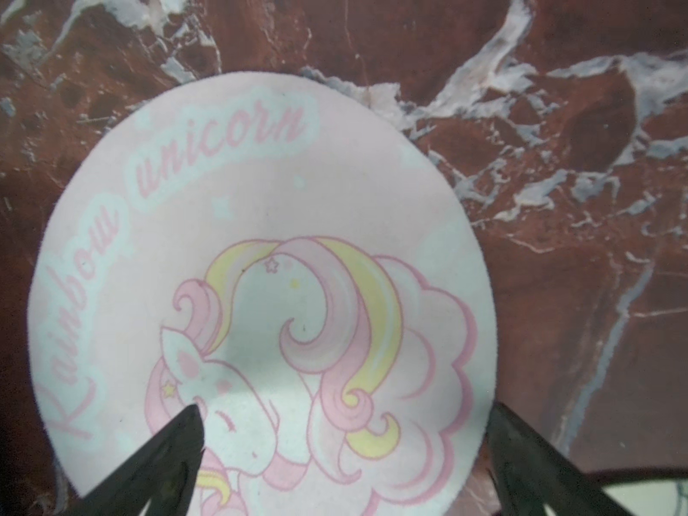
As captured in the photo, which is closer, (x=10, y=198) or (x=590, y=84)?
(x=590, y=84)

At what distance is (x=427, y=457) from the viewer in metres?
0.101

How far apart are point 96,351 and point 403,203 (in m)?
0.131

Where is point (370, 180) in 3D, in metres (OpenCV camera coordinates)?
(0.009, -0.025, 0.100)

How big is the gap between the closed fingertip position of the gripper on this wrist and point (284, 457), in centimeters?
3.1

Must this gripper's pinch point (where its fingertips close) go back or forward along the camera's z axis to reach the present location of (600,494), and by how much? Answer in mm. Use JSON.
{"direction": "back", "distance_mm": 34}

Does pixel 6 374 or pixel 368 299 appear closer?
pixel 368 299

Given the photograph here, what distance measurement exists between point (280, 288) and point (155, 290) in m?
0.050

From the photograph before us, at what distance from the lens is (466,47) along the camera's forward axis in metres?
0.096

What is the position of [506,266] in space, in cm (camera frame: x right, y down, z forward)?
(5.4, 0.3, 9.7)

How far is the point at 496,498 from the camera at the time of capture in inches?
3.91

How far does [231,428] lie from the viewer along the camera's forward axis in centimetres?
11.0

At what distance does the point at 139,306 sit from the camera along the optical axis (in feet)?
0.370

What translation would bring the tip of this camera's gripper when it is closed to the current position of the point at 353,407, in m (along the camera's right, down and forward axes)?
(0.003, 0.000, 0.008)

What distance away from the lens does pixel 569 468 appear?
2.69 inches

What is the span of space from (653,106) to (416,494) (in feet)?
0.460

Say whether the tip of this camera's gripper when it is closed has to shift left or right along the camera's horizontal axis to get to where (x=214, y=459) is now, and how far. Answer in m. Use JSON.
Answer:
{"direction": "left", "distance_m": 0.049}

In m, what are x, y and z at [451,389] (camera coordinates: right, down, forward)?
(0.036, 0.042, 0.100)

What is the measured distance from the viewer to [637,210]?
91mm

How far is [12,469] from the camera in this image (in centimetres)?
12.5

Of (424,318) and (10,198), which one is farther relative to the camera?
(10,198)

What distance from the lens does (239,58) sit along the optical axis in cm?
10.6

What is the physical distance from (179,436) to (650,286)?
0.149 meters

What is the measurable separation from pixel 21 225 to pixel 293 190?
11.9cm

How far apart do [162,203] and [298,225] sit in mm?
54
